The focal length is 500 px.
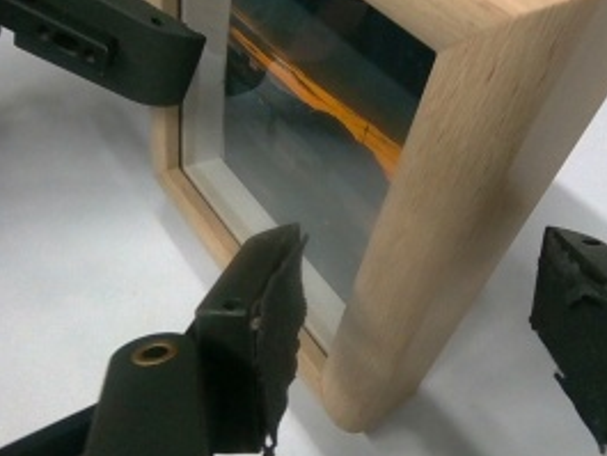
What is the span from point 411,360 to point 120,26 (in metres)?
0.102

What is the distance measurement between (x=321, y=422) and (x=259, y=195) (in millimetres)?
71

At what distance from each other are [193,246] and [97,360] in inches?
1.92

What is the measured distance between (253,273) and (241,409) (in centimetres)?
2.0

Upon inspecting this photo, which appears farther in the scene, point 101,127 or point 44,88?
point 44,88

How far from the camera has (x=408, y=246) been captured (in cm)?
7.3

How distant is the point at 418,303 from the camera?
79mm

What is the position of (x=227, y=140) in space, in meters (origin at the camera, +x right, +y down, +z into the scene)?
(-0.024, -0.028, 0.166)

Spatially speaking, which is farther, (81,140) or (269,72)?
(81,140)

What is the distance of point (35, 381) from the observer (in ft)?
0.558

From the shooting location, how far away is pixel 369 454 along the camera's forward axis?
139 mm

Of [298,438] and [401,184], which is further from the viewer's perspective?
[298,438]

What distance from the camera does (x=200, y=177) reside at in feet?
0.589

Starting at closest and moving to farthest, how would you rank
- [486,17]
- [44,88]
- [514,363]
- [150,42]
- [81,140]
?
[486,17]
[150,42]
[514,363]
[81,140]
[44,88]

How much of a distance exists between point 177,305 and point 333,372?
0.081m

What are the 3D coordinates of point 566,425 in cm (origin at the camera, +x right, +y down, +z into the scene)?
(7.6, 5.7, 13.3)

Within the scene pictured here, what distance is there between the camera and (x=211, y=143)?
17.2 cm

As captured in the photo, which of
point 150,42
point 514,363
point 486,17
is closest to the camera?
point 486,17

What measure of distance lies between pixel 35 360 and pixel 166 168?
7.6 centimetres

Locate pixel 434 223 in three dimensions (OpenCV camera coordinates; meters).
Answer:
(0.019, -0.001, 0.069)

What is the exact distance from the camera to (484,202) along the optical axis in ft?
0.217

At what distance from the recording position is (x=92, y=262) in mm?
192

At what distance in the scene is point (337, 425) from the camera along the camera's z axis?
134 mm
